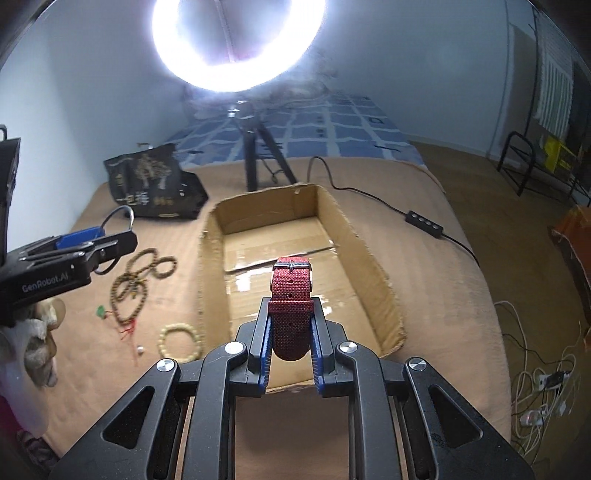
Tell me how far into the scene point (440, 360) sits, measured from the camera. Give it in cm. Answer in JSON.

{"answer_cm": 19.4}

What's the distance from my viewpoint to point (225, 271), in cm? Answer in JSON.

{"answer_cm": 29.8}

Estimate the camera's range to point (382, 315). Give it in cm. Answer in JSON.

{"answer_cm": 20.9}

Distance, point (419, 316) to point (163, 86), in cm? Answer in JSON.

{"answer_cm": 122.5}

